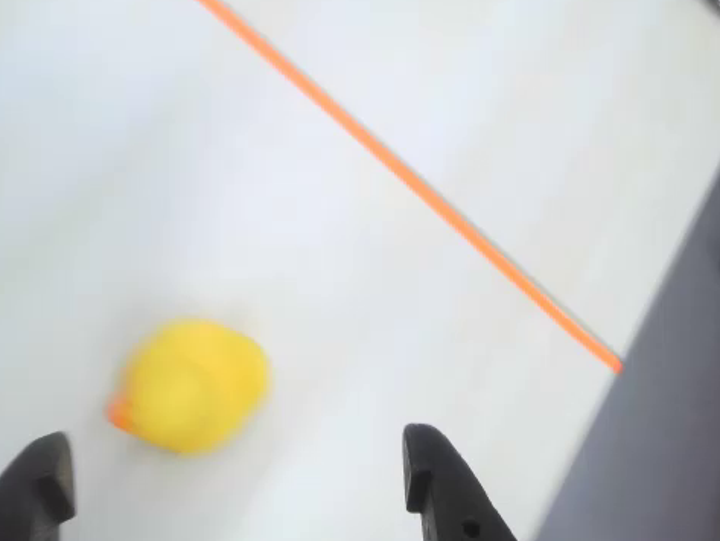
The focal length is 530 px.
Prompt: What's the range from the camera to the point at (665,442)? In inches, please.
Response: It's about 43.2 in away.

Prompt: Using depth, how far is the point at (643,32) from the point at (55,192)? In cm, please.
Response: Close to 40.6 cm.

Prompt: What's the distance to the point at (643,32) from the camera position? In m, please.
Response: About 0.406 m from the camera.

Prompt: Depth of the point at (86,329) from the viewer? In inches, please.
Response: The depth is 8.9 in.

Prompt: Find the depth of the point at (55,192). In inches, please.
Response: 9.4 in from the camera.

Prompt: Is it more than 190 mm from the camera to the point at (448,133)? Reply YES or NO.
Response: YES.

